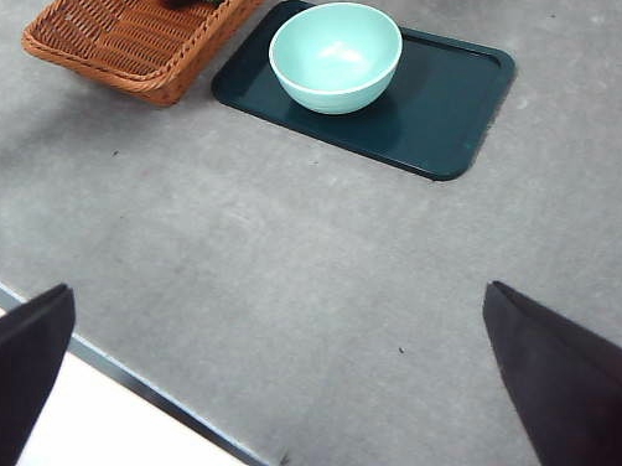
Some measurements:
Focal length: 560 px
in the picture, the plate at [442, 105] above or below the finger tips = above
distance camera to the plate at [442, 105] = 0.52 meters
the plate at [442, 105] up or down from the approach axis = down
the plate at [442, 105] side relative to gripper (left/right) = right
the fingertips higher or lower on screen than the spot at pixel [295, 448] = higher
